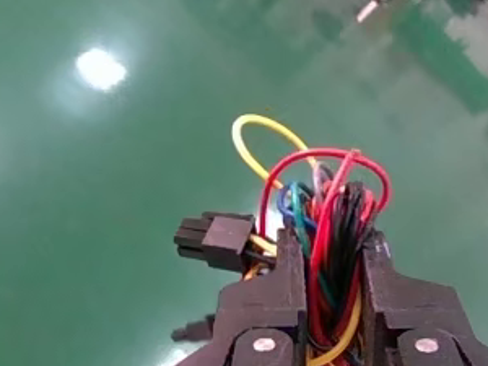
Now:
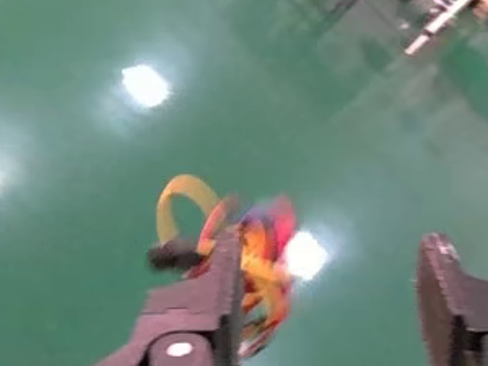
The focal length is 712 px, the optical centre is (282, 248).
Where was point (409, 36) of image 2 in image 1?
[360, 4]
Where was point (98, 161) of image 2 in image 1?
[50, 139]
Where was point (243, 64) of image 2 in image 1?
[193, 38]
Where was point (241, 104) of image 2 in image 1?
[193, 78]
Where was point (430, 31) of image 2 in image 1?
out of view
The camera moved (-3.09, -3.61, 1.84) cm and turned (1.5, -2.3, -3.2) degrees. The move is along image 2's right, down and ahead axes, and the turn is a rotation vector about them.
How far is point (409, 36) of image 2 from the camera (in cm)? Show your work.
Match in image 1: (360, 4)
Lens distortion: small
With the camera's turn undone = (360, 4) rotated by (-1.5, 2.3, 3.2) degrees = (401, 29)
Disparity in x = 401 - 409 = -8 px, too small to triangulate
Depth ~ 341.0 cm
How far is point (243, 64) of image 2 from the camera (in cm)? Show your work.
Match in image 1: (193, 38)
Lens distortion: small
With the camera's turn undone = (193, 38) rotated by (-1.5, 2.3, 3.2) degrees = (234, 55)
Disparity in x = 234 - 243 = -9 px, too small to triangulate
Depth ~ 231.0 cm
